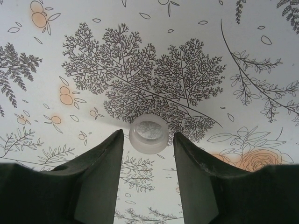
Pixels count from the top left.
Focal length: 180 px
How far are the pincers' tips from the white bottle cap @ (148, 133), in inches? Just the number.
0.1
